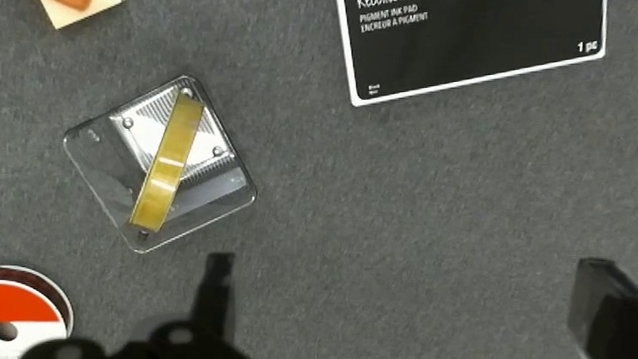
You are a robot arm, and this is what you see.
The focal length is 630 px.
Could you tell me how far apart the spot at column 606, row 26 and the spot at column 176, row 138 really are? Give it in cm. Round it.

~33 cm

Tell me how far into the scene the spot at column 601, row 111 sits, measured from the camera. Give it in cm. Round it.

~51 cm

Give me the depth of the spot at column 442, row 254. Give it in cm. Round it.

~54 cm

The spot at column 514, row 330 is further than the spot at column 176, row 138 by how much? Give it in cm. Round it.

~19 cm

So how far away from us is the spot at column 289, row 114 in this picture? Give it in cm. Round it.

~49 cm

Estimate how far from the lens the spot at column 37, row 107 is. Give it in cm. Round it.

~48 cm

Tell me the distance from the camera to the spot at column 606, row 26. Give it in cm. Round it.

~49 cm

need distance the spot at column 514, row 330 to the spot at column 442, row 254
Give it in cm. Round it.

~11 cm

